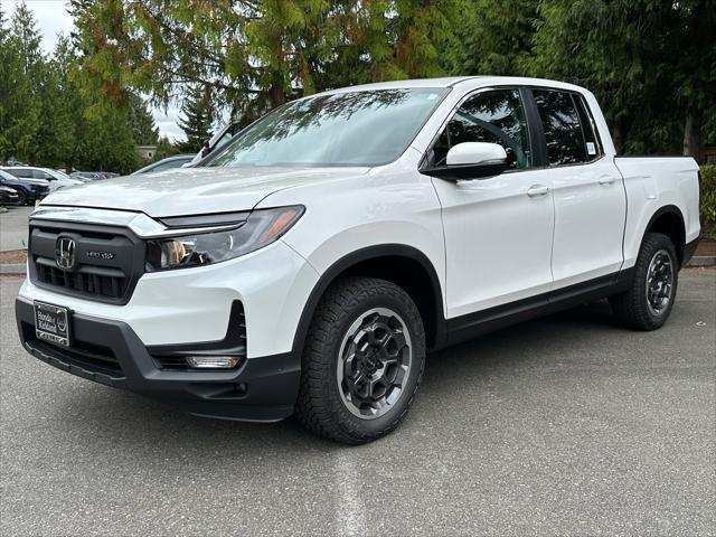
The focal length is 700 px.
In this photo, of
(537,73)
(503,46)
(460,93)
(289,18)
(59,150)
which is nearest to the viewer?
(460,93)

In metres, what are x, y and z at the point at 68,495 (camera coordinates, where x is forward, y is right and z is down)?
(2.93, -1.22, 0.95)

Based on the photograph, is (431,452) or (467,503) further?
(431,452)

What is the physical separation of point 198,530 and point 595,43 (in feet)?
34.4

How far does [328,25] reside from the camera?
8914mm

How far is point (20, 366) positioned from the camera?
4770 millimetres

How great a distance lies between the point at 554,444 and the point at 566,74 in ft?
43.4

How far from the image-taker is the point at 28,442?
11.5ft

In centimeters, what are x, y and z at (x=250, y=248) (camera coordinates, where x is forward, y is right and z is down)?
(285, -44, -8)

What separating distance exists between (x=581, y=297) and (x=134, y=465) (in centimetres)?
300

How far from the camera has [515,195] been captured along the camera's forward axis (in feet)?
13.2

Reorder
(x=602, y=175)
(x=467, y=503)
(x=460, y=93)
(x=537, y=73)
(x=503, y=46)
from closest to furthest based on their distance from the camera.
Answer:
(x=467, y=503) < (x=460, y=93) < (x=602, y=175) < (x=537, y=73) < (x=503, y=46)

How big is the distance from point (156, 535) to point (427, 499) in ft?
3.53

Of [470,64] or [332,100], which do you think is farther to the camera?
[470,64]

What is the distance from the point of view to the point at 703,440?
3.46 m

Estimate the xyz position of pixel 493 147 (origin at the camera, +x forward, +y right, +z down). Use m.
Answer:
(3.51, 0.69, -0.61)

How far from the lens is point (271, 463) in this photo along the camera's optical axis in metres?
3.23

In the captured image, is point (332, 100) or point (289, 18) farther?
point (289, 18)

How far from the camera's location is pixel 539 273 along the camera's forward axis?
4.24 m

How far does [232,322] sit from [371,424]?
960 mm

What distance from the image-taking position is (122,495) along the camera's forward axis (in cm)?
293

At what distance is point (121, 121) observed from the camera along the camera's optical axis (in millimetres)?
11047

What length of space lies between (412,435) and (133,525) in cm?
143
